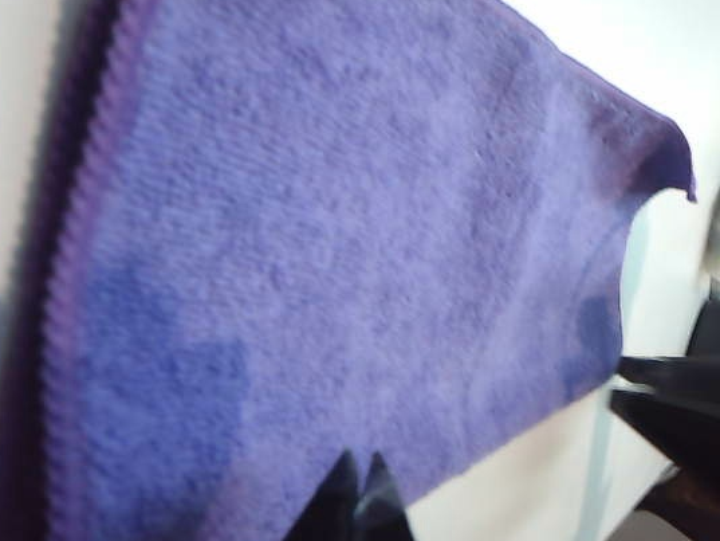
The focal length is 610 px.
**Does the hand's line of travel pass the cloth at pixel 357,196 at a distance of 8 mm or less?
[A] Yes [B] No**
B

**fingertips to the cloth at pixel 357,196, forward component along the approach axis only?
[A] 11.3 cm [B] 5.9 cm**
B

